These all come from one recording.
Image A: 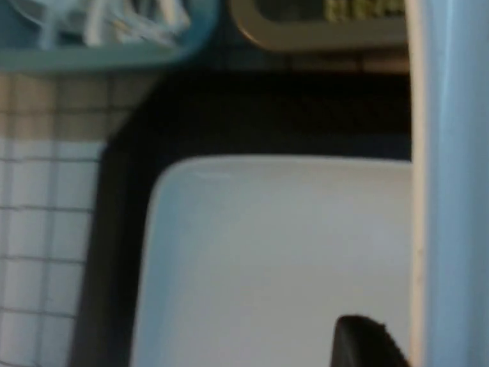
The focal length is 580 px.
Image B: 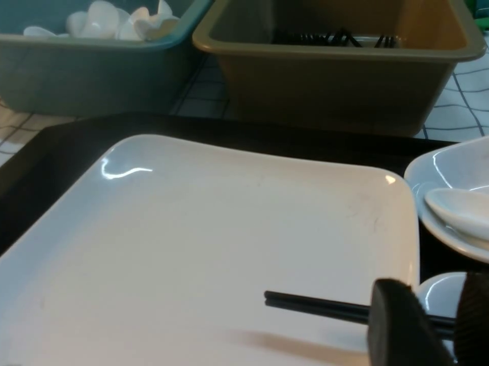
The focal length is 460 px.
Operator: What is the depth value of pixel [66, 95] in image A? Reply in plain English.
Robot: 48.8 centimeters or so.
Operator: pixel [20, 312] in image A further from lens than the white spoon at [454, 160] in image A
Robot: yes
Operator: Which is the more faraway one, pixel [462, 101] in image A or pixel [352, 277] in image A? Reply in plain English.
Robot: Pixel [352, 277] in image A is the farther one.
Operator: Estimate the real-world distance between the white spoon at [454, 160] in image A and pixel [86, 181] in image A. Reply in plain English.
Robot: Estimated: 41.0 centimeters.
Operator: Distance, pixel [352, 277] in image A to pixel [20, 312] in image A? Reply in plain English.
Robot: Roughly 26.9 centimeters.
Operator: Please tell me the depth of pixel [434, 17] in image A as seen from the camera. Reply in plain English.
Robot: The camera is 8.8 centimeters from pixel [434, 17] in image A.
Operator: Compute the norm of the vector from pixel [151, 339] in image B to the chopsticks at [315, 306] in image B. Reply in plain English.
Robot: About 9.7 centimeters apart.
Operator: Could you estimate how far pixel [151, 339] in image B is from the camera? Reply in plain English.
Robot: It's roughly 26.6 centimeters from the lens.
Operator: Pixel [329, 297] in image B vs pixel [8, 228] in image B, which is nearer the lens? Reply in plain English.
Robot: Pixel [329, 297] in image B is closer.
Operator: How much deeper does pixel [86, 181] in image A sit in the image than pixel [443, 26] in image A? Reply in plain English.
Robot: 37.8 centimeters farther.
